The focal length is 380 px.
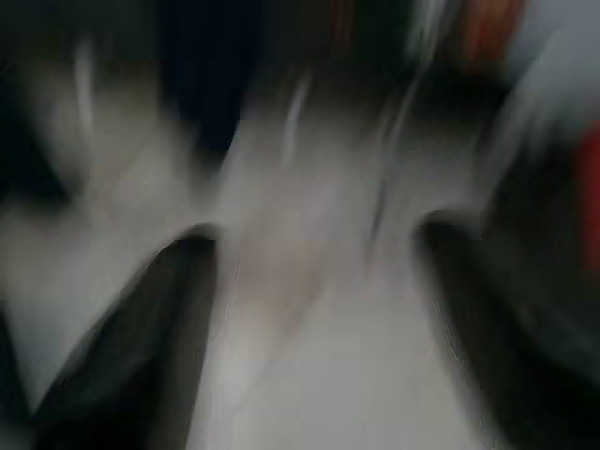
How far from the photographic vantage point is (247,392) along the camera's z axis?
0.82 meters

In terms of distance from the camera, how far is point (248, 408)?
809 mm

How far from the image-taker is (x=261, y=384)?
0.83 m

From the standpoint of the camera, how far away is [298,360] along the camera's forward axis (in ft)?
2.88

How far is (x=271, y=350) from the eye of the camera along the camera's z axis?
2.869 ft
